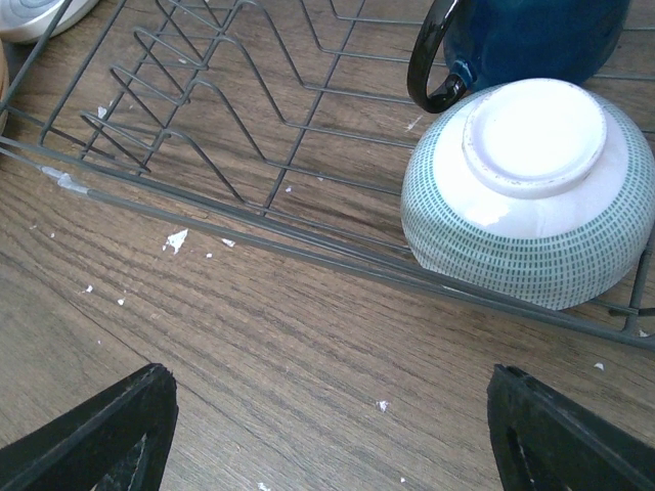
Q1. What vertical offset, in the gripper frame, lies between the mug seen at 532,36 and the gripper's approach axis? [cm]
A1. 8.2 cm up

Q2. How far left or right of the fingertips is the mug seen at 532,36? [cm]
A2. 9.0 cm to the right

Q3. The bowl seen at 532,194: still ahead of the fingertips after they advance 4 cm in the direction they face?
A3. yes

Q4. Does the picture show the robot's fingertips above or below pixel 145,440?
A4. above

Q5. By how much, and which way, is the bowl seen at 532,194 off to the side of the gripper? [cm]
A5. 7.3 cm to the right

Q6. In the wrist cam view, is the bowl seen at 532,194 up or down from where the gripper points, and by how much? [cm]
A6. 2.7 cm up

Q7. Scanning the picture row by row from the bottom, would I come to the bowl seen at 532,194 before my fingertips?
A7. no

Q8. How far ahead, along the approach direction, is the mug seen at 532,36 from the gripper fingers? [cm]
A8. approximately 13.0 cm

